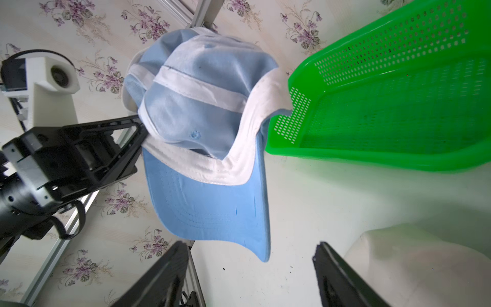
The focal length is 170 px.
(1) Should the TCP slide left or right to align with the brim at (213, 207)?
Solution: left
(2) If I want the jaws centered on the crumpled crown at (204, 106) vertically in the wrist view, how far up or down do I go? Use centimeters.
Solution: up 5.6
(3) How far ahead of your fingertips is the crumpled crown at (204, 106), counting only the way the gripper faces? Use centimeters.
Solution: 8.0
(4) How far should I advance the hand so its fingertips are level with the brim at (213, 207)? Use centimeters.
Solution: 8.6
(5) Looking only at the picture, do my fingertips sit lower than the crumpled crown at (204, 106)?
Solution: yes
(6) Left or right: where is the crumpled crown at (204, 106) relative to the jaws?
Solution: left
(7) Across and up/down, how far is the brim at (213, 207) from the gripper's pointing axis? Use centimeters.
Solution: left 4.0, then down 5.2
